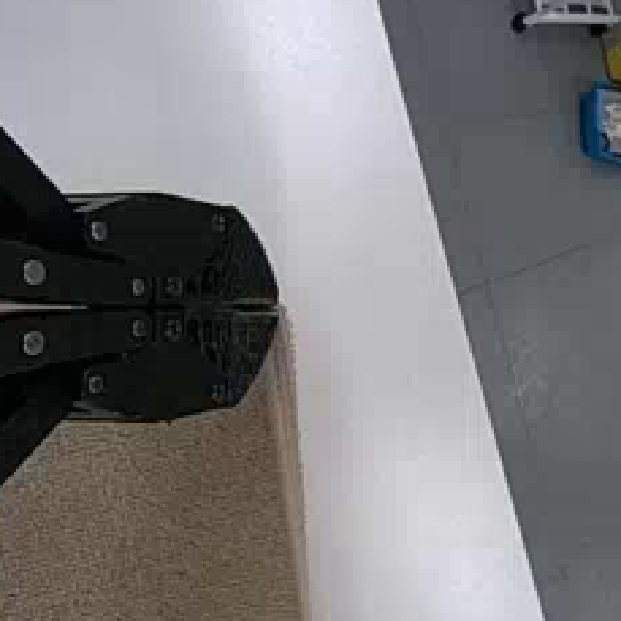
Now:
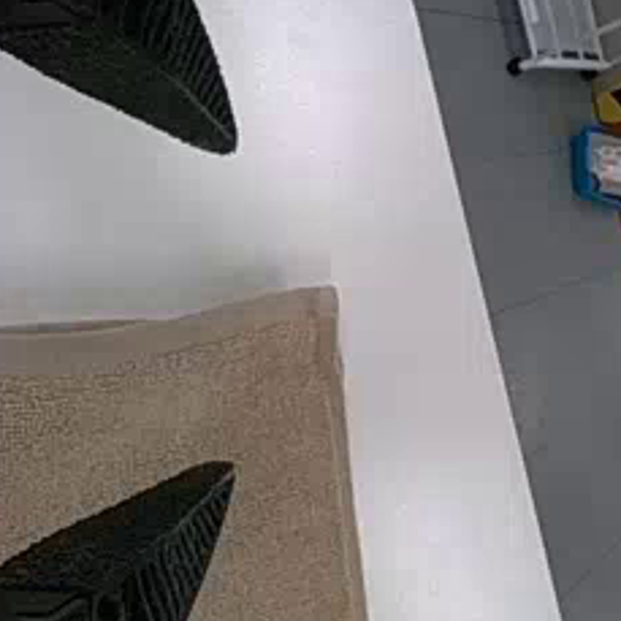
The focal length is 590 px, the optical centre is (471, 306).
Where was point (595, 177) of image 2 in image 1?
[605, 136]
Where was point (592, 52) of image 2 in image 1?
[601, 6]
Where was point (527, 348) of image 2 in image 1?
[535, 312]
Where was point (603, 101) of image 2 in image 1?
[613, 58]
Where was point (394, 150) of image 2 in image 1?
[332, 76]
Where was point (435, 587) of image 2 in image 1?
[384, 532]
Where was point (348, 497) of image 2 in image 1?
[282, 437]
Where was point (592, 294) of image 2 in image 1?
[602, 257]
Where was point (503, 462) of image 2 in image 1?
[461, 407]
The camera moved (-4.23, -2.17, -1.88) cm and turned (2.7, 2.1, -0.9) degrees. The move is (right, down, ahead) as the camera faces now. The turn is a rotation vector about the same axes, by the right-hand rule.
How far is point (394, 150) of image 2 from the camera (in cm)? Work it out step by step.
Same point in image 1: (332, 76)
Lens distortion: small
Without the rotation = (332, 76) rotated by (-2.7, -2.1, 0.9) degrees = (315, 103)
Parallax in x = 315 - 394 = -79 px
Pixels from centre = 315 - 471 = -156 px
Depth = (focal length · move right - pixels from centre · move ahead) / parallax = (590 · (-4.23) - (-156) · (-1.88)) / (-79) = (-2495.7 - 293.28) / (-79) = -2788.98 / (-79) = 35.3 cm
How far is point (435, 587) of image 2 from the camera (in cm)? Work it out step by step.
Same point in image 1: (384, 532)
Lens distortion: small
Without the rotation = (384, 532) rotated by (-2.7, -2.1, 0.9) degrees = (356, 564)
Parallax in x = 356 - 435 = -79 px
Pixels from centre = 356 - 471 = -115 px
Depth = (focal length · move right - pixels from centre · move ahead) / parallax = (590 · (-4.23) - (-115) · (-1.88)) / (-79) = (-2495.7 - 216.2) / (-79) = -2711.9 / (-79) = 34.3 cm
